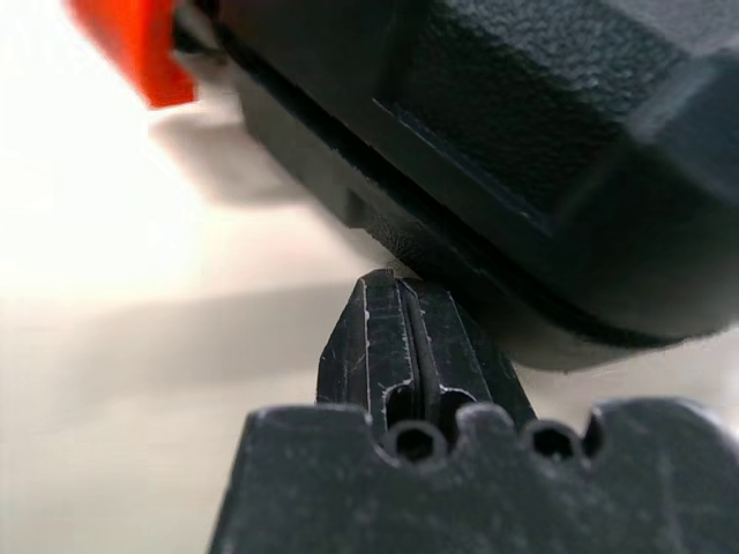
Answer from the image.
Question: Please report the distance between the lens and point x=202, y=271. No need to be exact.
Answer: 10 centimetres.

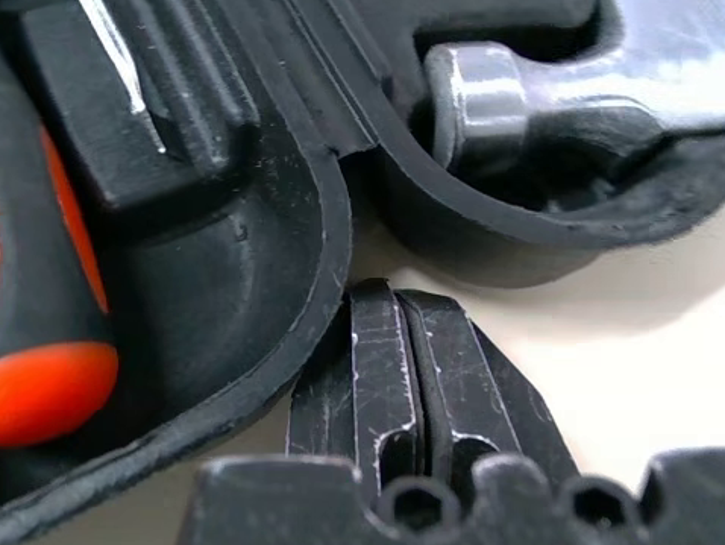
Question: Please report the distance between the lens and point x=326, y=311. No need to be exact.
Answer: 8 centimetres.

